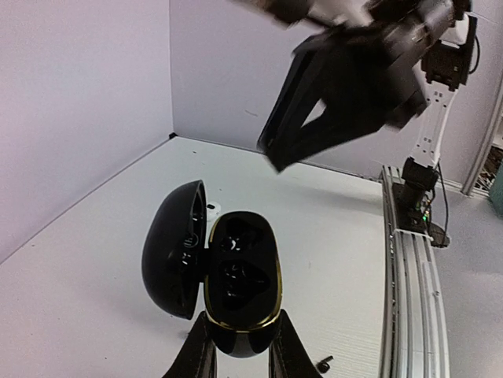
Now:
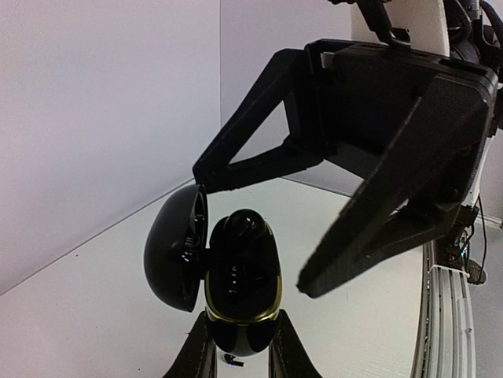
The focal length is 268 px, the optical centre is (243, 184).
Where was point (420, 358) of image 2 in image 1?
[390, 323]
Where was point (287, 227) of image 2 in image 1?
[243, 197]
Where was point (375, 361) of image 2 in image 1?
[344, 328]
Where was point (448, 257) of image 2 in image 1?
[410, 221]
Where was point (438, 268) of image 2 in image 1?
[401, 232]
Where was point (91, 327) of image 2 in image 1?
[54, 318]
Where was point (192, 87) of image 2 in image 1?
[141, 59]
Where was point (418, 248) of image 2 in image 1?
[378, 211]
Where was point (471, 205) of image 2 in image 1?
[432, 167]
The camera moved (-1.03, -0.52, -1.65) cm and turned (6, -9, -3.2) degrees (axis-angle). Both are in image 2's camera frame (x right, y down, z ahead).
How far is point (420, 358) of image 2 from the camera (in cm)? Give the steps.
Match in image 1: (390, 323)
Lens distortion: too large to triangulate
Estimated depth ≈ 29.9 cm
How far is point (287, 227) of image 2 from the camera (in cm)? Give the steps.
Match in image 1: (243, 197)
Lens distortion: small
With the camera's turn undone = (243, 197) rotated by (-6, 9, 3.2) degrees = (284, 227)
Shift in x = 284 - 287 = -3 px, too small to triangulate
Estimated depth ≈ 63.5 cm
